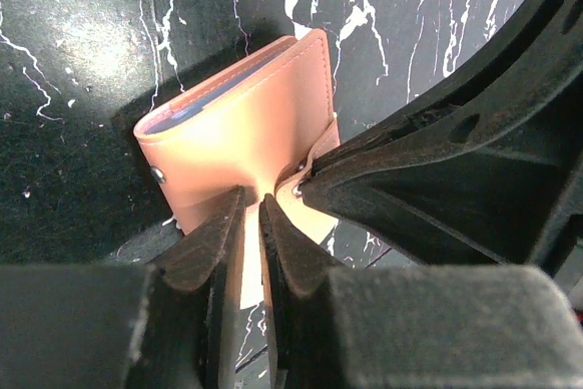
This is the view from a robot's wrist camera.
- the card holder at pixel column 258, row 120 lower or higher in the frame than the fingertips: higher
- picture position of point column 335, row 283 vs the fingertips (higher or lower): lower
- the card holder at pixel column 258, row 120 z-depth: 13 cm
